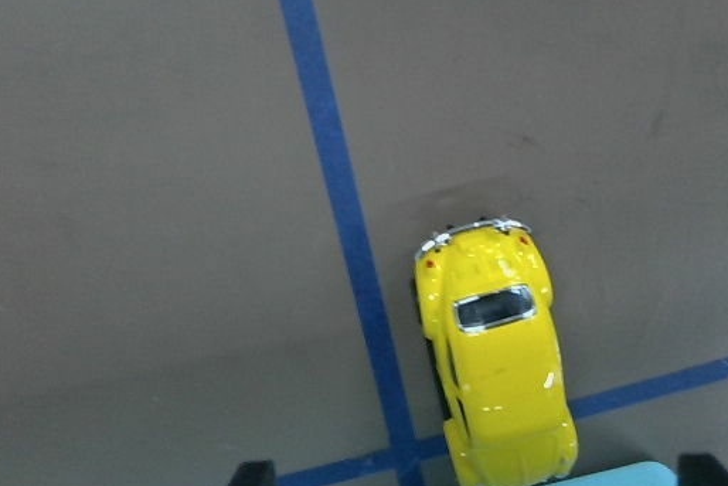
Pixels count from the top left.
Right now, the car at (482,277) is 7 cm from the gripper tips.
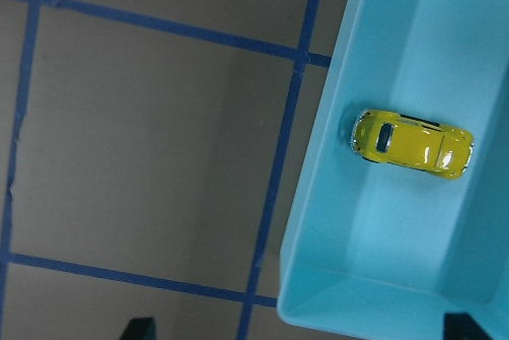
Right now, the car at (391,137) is 28 cm from the gripper tips.
